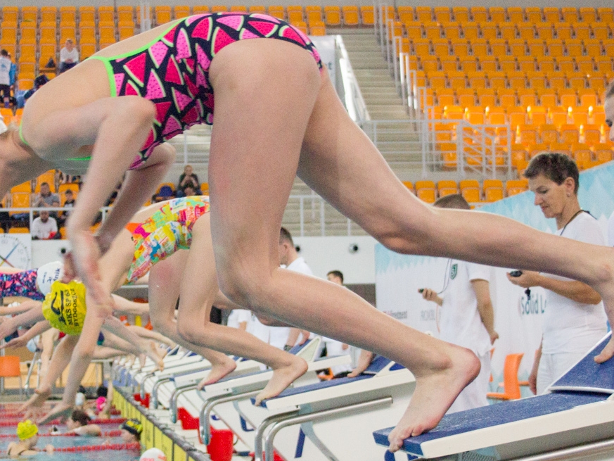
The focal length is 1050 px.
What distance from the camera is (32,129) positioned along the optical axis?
2487mm

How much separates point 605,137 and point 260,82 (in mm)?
16360

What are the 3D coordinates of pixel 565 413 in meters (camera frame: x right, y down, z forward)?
(0.49, 0.35, 2.05)

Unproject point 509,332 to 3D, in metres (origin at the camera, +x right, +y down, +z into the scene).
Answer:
(1.81, 0.92, 9.66)

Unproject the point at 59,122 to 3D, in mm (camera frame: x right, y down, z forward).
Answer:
(-580, -253, 2439)

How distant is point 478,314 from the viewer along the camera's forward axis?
533cm

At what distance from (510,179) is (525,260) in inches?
558

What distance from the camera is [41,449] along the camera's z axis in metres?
10.4

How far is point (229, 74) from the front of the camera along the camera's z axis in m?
2.36

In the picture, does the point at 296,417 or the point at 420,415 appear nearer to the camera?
the point at 420,415

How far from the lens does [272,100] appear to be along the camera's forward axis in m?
2.33

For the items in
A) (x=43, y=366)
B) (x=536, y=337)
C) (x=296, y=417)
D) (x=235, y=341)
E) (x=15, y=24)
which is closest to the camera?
(x=296, y=417)

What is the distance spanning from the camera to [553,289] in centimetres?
378

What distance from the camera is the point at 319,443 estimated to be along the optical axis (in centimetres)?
382

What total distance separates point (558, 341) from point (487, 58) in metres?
18.1

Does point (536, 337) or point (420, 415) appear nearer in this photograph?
point (420, 415)

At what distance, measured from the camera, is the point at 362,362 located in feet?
14.1

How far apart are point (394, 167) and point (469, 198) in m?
2.65

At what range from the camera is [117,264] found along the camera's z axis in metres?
5.20

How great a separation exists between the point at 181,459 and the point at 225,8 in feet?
52.4

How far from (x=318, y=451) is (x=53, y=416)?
2.04 meters

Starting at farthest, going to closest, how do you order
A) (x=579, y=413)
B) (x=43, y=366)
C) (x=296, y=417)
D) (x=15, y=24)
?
(x=15, y=24), (x=43, y=366), (x=296, y=417), (x=579, y=413)

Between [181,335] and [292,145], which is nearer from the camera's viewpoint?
[292,145]
